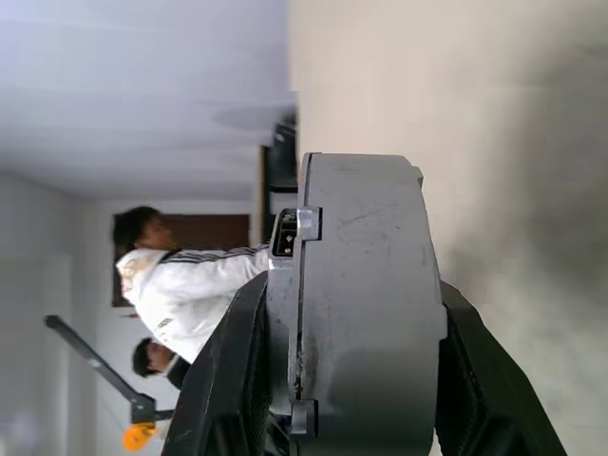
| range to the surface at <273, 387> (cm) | 7.3 |
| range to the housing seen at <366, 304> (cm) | 6.9 |
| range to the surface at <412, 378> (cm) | 6.5 |
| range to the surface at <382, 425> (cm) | 6.5 |
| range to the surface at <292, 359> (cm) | 6.7 |
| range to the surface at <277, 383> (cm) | 7.3 |
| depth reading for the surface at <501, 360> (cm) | 6.5 |
